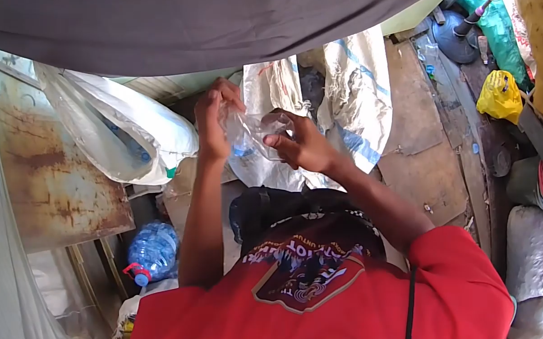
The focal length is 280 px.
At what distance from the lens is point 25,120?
0.703 m

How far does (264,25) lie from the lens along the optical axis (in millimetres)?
676

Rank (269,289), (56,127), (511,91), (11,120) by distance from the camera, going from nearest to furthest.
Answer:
(269,289) < (11,120) < (56,127) < (511,91)

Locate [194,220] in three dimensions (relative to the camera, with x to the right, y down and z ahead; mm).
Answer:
(-117, 82, 415)

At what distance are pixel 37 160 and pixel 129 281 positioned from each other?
0.730 metres

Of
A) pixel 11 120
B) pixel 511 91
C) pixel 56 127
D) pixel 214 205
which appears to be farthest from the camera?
pixel 511 91

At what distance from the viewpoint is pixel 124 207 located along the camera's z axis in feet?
4.167

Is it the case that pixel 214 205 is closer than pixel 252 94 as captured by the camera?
Yes

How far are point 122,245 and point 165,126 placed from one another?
72.7 cm

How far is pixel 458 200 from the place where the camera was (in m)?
1.382

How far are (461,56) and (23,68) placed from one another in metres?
2.307

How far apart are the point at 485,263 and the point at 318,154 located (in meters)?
0.291

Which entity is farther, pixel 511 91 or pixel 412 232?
pixel 511 91

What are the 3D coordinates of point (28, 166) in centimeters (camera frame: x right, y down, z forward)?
(-83.0, 4.4, 68.4)

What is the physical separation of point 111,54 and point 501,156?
2044mm

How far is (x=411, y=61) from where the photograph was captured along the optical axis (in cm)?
141.5

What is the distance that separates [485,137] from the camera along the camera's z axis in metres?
1.378

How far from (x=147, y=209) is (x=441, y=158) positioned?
209.3 cm

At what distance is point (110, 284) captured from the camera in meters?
1.115

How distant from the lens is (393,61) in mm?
1416

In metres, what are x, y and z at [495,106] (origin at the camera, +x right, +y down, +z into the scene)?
(1.418, -0.300, 1.296)

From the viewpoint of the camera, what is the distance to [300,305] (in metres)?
0.281

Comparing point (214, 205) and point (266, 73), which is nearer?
point (214, 205)
